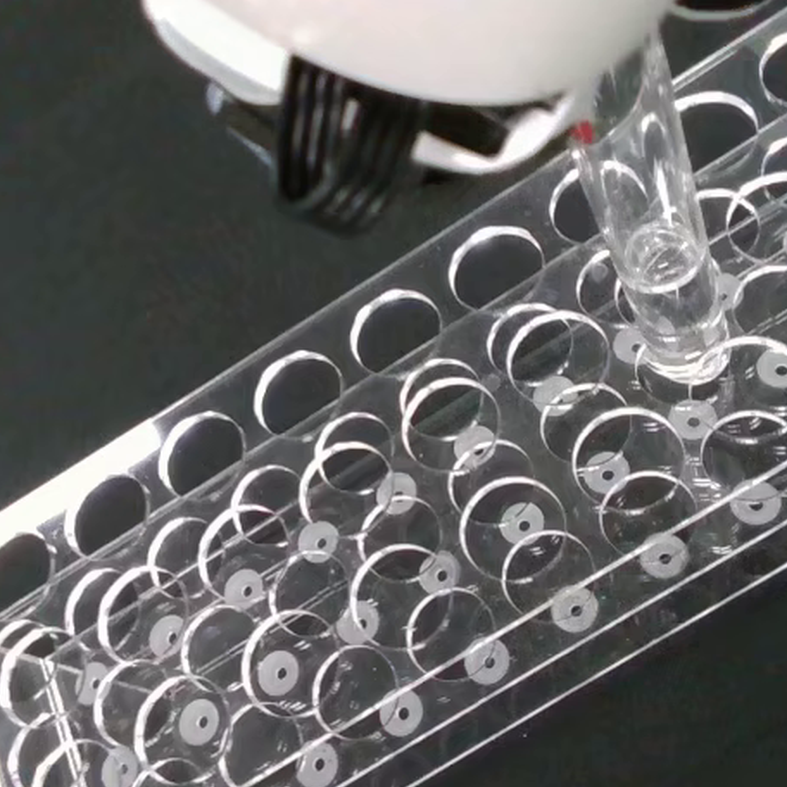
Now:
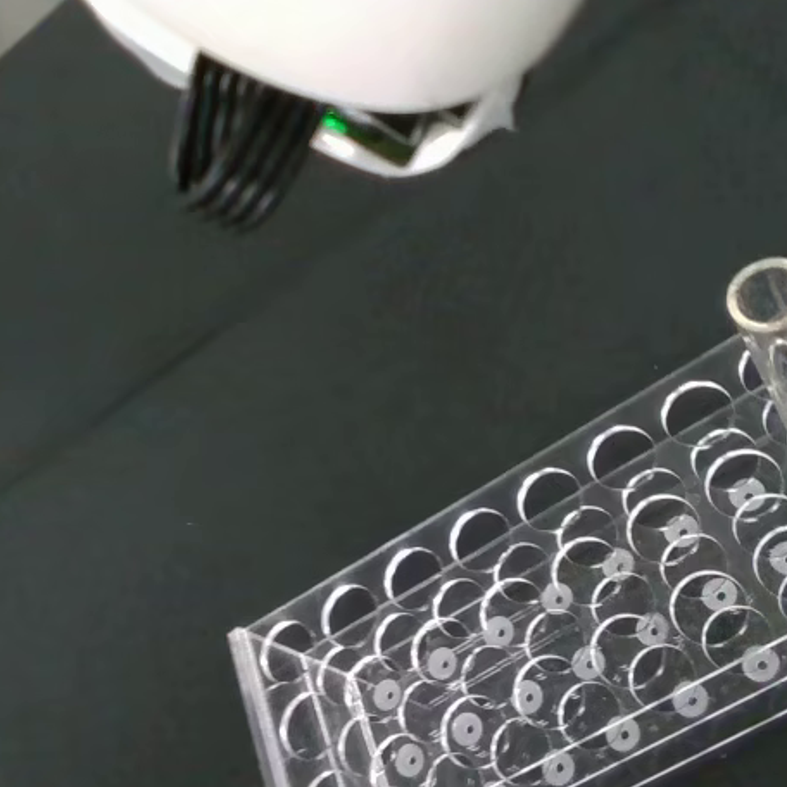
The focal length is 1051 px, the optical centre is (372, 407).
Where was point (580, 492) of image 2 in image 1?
[346, 395]
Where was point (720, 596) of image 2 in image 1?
[523, 525]
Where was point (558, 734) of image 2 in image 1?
[311, 720]
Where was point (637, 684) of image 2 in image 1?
[417, 643]
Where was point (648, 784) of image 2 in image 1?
[437, 775]
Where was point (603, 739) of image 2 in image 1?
[375, 721]
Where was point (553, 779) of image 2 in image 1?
[310, 780]
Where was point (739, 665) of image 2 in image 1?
[548, 611]
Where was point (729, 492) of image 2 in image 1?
[534, 386]
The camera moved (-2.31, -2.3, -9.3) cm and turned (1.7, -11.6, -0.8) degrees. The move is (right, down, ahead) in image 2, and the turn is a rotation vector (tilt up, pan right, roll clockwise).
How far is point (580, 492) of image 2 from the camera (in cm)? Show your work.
Same point in image 1: (346, 395)
Lens distortion: small
With the camera's turn undone = (346, 395) rotated by (-1.7, 11.6, 0.8) degrees = (561, 427)
Disparity in y = 427 − 492 = -65 px
Pixels from centre = 427 − 407 = 20 px
Depth = (focal length × move down − pixels from centre × move ahead) ÷ disparity = (1051 × (-2.3) − 20 × (-9.3)) ÷ (-65) = (-2417.3 − (-186)) ÷ (-65) = -2231.3 ÷ (-65) = 34.3 cm
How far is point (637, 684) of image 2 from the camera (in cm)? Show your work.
Same point in image 1: (417, 643)
Lens distortion: small
With the camera's turn undone = (417, 643) rotated by (-1.7, 11.6, 0.8) degrees = (632, 686)
Disparity in x = 632 − 637 = -5 px, too small to triangulate
Depth by eye ≈ 34.1 cm
